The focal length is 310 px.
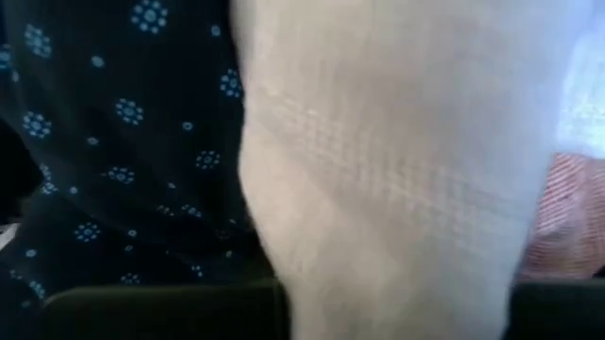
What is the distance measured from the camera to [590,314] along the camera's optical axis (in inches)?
1.38

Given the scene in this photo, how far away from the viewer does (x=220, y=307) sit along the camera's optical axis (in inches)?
1.39

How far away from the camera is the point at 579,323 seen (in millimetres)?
35

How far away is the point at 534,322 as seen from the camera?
0.035 metres

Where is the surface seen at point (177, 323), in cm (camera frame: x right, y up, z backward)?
(-1.5, -1.8, -3.6)

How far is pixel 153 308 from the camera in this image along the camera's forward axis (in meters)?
0.035

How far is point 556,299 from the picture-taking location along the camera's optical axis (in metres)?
0.036

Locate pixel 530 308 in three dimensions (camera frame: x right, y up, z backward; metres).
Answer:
(0.026, -0.016, -0.035)

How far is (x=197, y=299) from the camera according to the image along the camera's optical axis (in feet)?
0.117

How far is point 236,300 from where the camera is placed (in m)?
0.036

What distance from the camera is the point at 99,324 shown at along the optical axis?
0.036 metres

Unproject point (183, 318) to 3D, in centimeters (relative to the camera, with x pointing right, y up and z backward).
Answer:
(-1.4, -1.7, -3.5)
